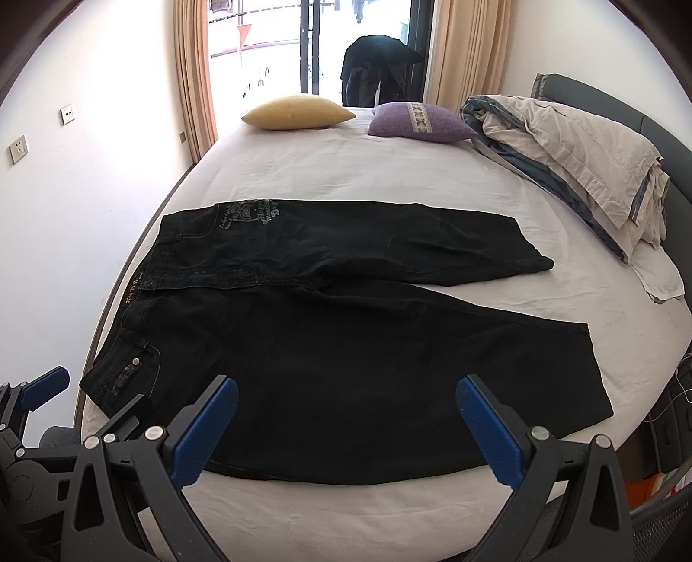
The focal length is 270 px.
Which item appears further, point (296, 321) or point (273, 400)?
point (296, 321)

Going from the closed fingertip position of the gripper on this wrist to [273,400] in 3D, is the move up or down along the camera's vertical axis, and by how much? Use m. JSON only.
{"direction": "down", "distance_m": 0.060}

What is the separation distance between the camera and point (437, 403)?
251 millimetres

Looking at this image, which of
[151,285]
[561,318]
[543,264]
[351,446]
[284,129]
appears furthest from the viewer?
[284,129]

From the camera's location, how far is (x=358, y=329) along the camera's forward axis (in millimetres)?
290

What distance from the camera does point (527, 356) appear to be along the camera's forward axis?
0.29 meters

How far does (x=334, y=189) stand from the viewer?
532 millimetres

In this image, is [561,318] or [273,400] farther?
[561,318]

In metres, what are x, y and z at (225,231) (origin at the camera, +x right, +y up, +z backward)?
(-0.180, 0.102, -0.356)

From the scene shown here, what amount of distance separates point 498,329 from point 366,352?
18.6 cm

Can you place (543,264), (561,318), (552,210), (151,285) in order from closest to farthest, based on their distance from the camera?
(151,285)
(561,318)
(543,264)
(552,210)

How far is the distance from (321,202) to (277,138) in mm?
534

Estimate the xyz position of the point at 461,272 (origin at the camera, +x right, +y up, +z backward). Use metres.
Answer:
(0.178, 0.042, -0.382)

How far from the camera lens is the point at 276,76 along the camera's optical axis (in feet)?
7.62

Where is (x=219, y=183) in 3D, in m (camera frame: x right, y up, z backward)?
(-0.303, 0.276, -0.539)

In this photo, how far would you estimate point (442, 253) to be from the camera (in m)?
0.40

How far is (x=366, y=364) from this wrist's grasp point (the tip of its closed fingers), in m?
0.14

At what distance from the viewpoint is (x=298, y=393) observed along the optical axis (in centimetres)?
24.1

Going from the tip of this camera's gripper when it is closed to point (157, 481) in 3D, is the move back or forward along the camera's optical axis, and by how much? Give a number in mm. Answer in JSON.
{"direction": "back", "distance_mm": 86}

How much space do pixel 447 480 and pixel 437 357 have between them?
0.458ft

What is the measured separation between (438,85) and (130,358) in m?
2.77

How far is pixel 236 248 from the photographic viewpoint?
1.081ft

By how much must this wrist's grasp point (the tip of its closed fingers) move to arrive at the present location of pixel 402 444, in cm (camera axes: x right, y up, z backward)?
(5.3, -10.3, -9.5)

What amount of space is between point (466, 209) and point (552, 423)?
1.560ft

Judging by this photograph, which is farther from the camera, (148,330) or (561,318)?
(561,318)

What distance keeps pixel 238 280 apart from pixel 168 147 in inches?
83.43

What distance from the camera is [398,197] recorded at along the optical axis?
1.742 feet
